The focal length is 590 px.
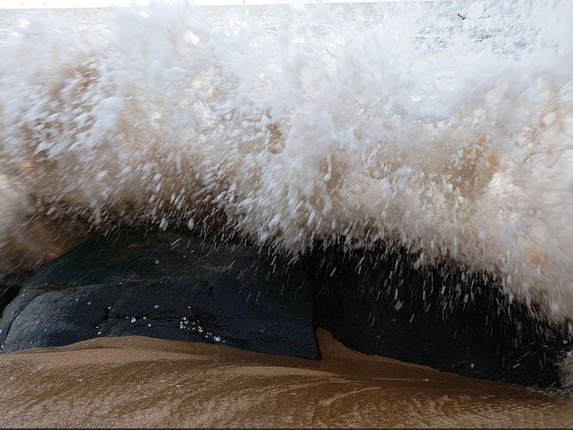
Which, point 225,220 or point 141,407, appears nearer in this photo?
point 141,407

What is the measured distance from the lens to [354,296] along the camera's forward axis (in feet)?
6.05

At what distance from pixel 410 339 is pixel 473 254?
31 centimetres

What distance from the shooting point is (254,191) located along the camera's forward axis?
6.42ft

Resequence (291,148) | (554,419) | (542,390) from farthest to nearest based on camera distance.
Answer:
(291,148)
(542,390)
(554,419)

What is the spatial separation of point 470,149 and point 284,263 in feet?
2.18

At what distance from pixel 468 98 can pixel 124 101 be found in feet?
3.82

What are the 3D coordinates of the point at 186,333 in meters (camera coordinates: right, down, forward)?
(-0.29, 0.34, 1.70)

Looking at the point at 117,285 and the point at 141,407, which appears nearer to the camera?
the point at 141,407

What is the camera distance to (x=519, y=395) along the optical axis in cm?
154

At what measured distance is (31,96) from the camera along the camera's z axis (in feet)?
7.24

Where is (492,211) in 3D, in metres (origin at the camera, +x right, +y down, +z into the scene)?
(0.59, -0.01, 1.72)

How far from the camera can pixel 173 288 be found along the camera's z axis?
70.3 inches

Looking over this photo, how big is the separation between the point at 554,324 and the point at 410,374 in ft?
1.39

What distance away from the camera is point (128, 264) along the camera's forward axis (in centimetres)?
187

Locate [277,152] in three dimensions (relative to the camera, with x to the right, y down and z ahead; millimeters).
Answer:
(-28, -204, 1943)

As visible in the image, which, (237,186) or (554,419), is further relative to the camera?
(237,186)

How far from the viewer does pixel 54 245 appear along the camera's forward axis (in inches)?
84.3

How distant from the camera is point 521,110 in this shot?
1.73 m

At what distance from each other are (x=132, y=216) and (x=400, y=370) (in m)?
1.04

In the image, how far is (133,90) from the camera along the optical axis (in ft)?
6.96

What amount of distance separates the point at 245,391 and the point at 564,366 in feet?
2.94

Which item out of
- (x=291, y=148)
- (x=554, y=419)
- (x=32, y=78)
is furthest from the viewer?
(x=32, y=78)
